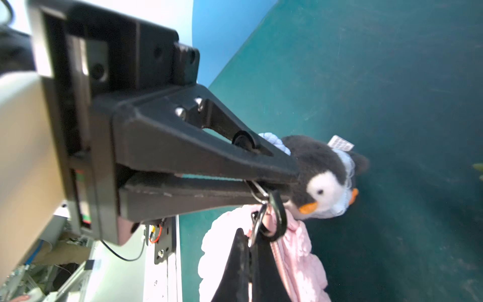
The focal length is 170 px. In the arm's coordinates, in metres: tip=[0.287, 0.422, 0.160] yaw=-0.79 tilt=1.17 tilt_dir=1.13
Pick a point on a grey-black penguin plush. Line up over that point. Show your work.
Grey-black penguin plush: pixel (324, 192)
Where the gripper would land: (242, 240)
Gap right in the picture ~ 0.039 m
Gap up in the picture ~ 0.029 m
Picture right, in the arm's axes = (cos(yaw), sin(yaw)) = (cos(-0.79), sin(-0.79)) = (0.704, -0.710)
Picture up, in the arm's axes = (-sin(yaw), cos(yaw)) = (0.710, 0.704)
Move = gap right * picture right + gap up * picture up = 0.039 * (0.704, -0.710) + 0.029 * (0.710, 0.704) = (0.048, -0.007) m
New position = tip + move = (0.287, 0.422) + (0.048, -0.007) = (0.335, 0.415) m
Length of the move = sqrt(0.048**2 + (-0.007)**2) = 0.049 m
Lined up before moving (within 0.02 m)? 0.049 >= 0.02, so no
